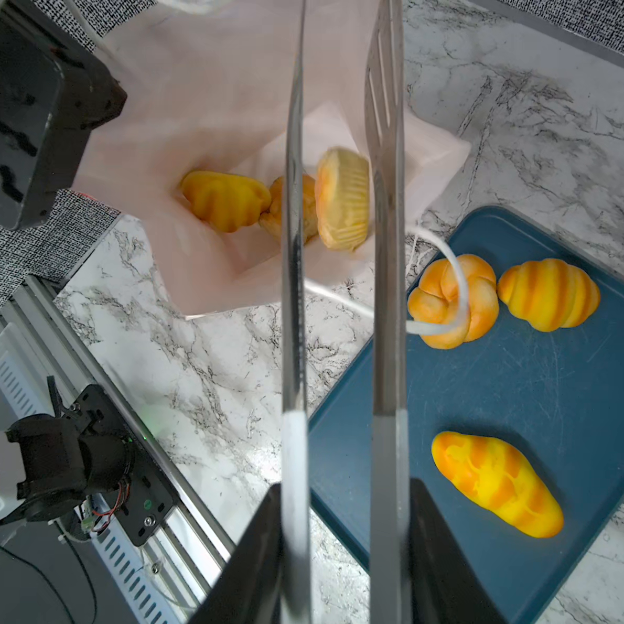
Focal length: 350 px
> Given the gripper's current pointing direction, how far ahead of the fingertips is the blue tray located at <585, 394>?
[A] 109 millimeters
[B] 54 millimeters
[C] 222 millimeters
C
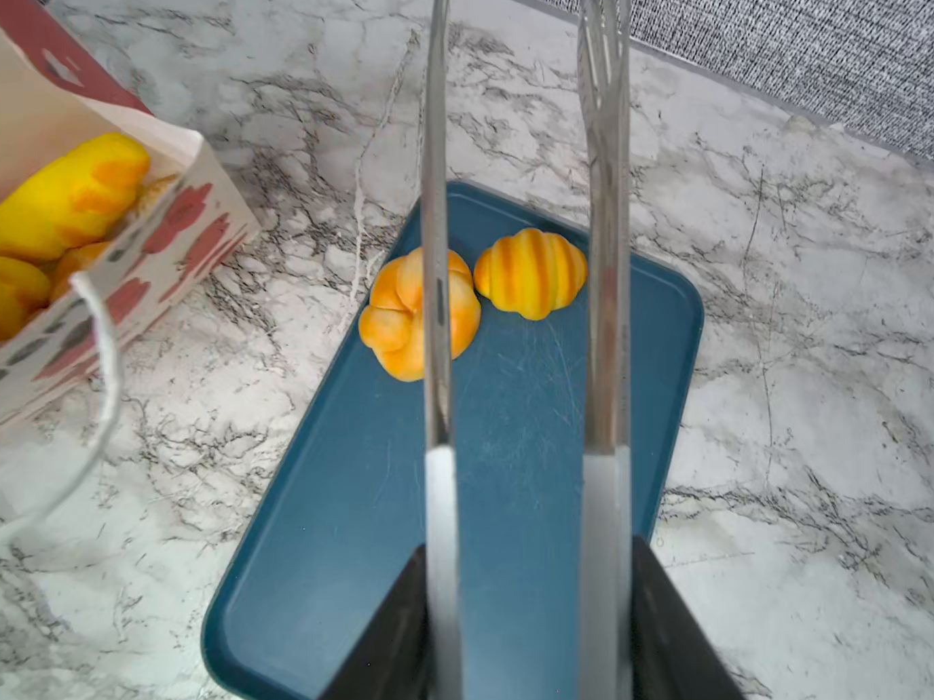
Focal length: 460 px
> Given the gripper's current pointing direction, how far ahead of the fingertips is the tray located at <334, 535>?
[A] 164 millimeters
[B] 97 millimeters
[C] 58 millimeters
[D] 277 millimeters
A
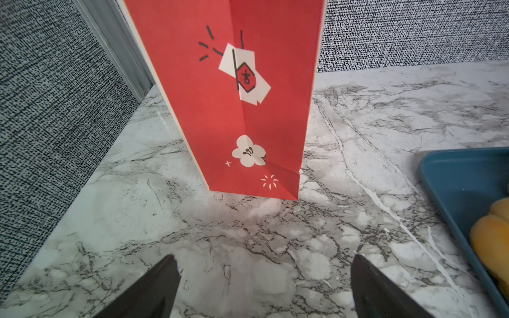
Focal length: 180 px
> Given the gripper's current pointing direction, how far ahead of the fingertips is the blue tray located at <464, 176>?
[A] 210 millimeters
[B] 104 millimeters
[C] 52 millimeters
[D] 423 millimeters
B
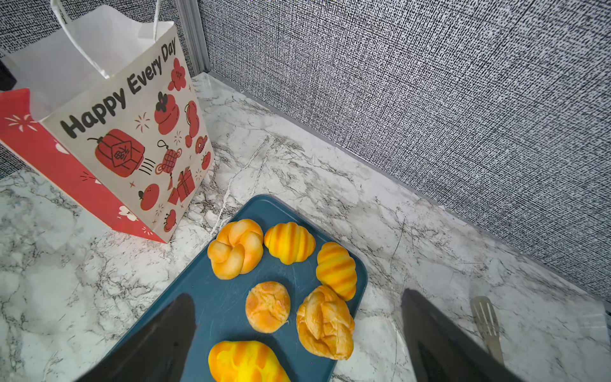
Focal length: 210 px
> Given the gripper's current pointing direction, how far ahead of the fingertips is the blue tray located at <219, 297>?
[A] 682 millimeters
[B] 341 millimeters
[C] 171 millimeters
C
